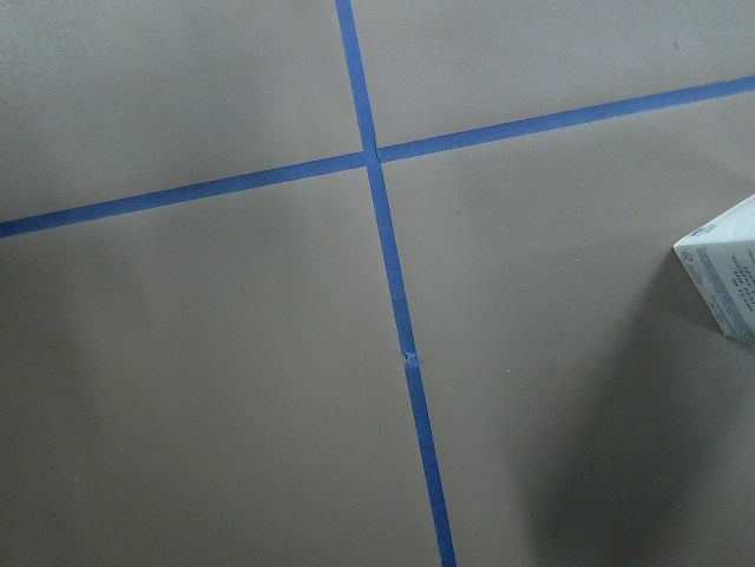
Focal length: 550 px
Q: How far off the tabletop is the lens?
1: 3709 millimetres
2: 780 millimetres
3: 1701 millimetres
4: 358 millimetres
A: 4
